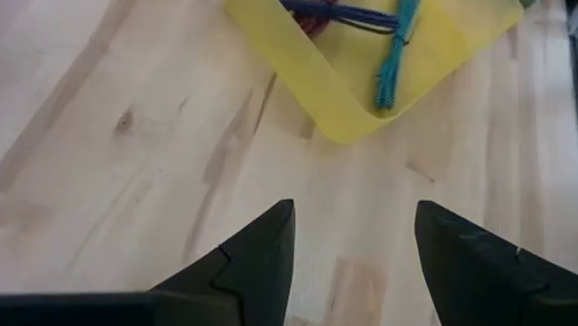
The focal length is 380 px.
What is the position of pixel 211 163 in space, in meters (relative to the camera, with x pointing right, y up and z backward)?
(-0.054, 0.000, -0.272)

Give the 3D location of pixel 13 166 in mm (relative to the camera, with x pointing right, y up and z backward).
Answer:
(-162, -2, -235)

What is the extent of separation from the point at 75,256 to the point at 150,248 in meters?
0.039

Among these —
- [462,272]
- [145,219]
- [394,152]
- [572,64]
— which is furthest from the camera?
[572,64]

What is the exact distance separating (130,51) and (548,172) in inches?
16.51

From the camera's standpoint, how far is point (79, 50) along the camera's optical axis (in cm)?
27.0

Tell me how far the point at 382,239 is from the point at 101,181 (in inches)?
7.99

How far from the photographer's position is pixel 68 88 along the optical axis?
0.259 meters

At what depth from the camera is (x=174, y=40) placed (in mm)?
295

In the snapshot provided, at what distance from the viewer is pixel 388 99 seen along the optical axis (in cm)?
32.1

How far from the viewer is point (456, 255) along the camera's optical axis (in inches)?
3.06

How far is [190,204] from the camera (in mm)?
258

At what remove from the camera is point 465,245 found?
0.074m

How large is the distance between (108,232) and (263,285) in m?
0.197

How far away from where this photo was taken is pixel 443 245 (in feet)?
0.276

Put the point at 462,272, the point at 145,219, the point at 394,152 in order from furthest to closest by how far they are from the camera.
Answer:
the point at 394,152 > the point at 145,219 > the point at 462,272

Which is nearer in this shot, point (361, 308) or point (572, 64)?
point (361, 308)

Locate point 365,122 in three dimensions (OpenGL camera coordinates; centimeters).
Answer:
(5.6, 3.0, -27.2)

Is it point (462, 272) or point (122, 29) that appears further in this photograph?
point (122, 29)

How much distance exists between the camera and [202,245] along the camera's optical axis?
0.251 meters

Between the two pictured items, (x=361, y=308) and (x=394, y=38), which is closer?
(x=361, y=308)

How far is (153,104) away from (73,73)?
0.177ft

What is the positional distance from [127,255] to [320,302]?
0.128 metres
